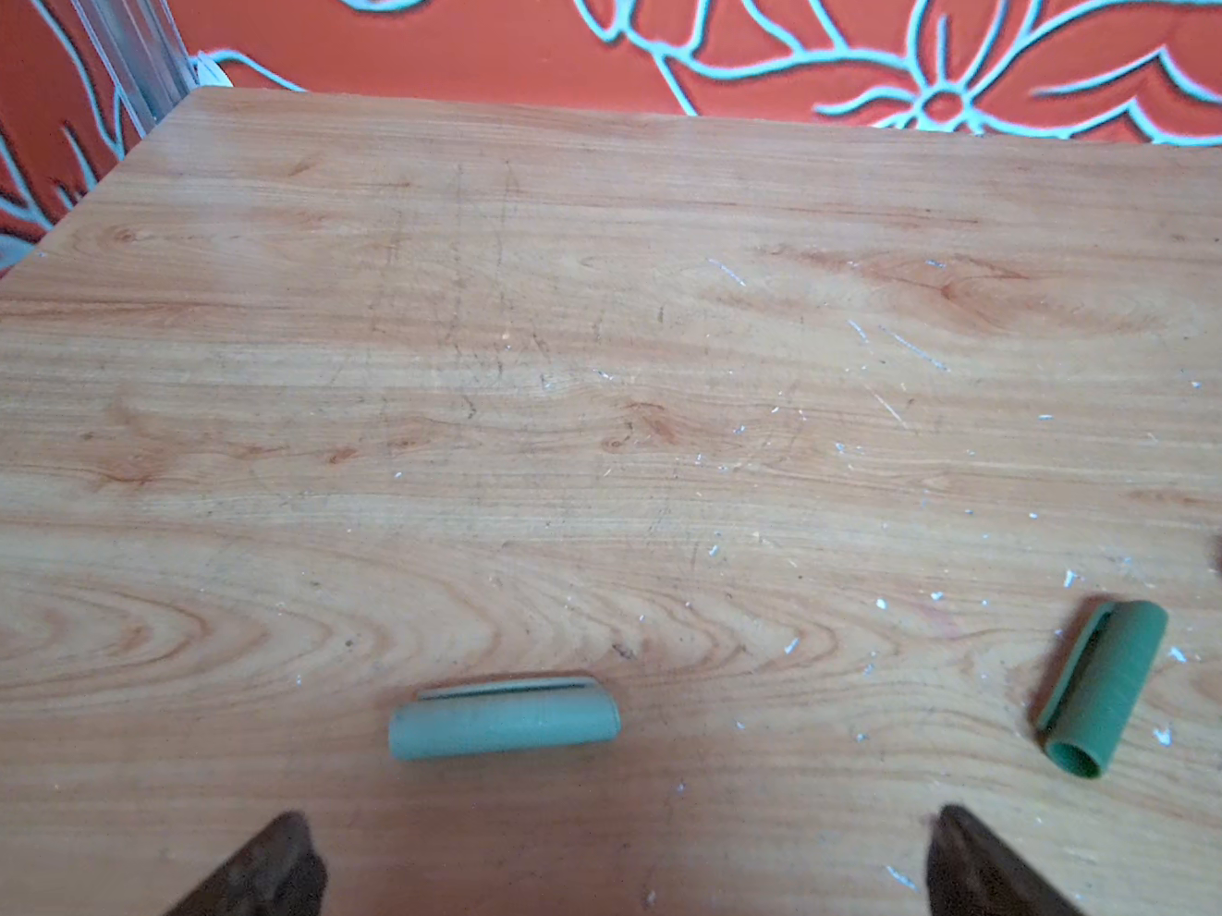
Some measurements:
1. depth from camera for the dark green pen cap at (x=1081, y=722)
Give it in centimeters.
17
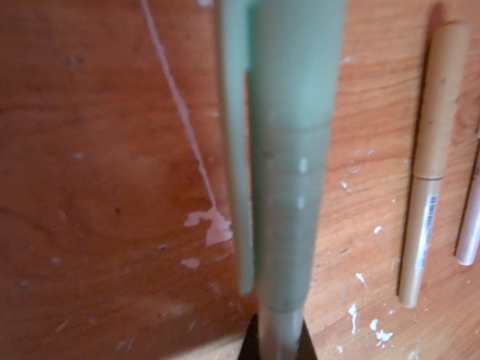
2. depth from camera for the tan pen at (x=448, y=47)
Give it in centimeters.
9
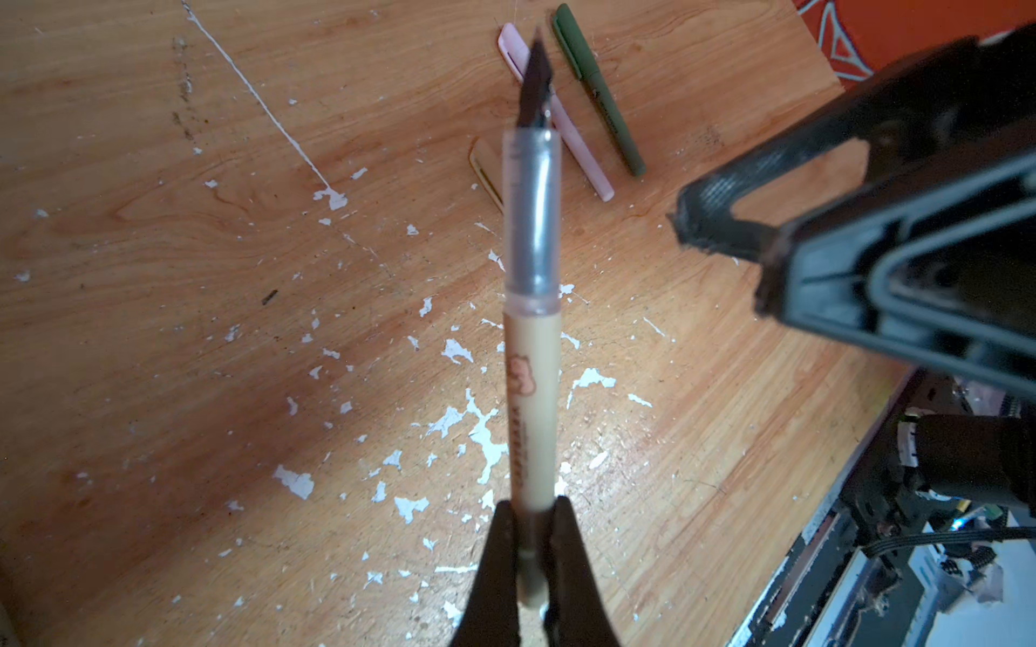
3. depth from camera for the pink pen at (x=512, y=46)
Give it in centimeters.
26
